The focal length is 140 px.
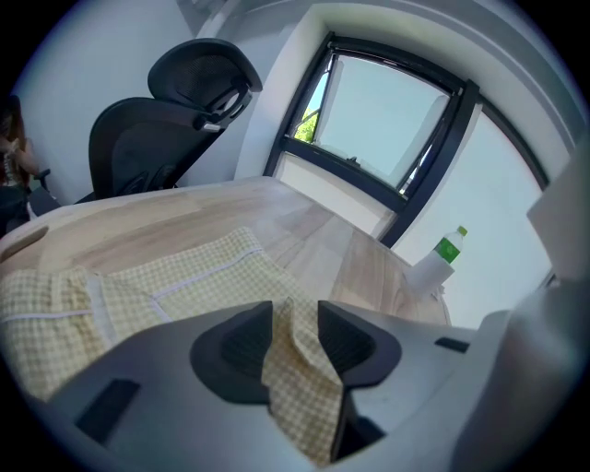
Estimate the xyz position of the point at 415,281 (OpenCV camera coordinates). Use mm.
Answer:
(299, 119, 271)

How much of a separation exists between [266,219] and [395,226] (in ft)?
2.479

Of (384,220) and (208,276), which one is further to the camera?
(384,220)

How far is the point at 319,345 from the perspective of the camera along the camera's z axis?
10.9cm

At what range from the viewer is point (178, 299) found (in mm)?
93

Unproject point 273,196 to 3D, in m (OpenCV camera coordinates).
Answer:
(-0.057, -0.099, 0.358)

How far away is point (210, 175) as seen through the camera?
0.814 metres

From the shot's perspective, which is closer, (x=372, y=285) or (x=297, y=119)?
(x=372, y=285)

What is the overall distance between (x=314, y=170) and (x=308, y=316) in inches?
33.52

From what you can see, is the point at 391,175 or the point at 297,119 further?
the point at 391,175

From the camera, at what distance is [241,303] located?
0.385 feet

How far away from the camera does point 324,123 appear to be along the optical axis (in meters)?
0.882

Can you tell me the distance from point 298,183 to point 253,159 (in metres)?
0.333

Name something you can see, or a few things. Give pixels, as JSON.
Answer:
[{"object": "cloth", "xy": [299, 369]}]

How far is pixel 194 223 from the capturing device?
170mm

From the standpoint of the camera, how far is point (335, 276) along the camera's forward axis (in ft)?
0.659

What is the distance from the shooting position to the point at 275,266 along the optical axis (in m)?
0.171

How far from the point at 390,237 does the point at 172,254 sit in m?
0.916
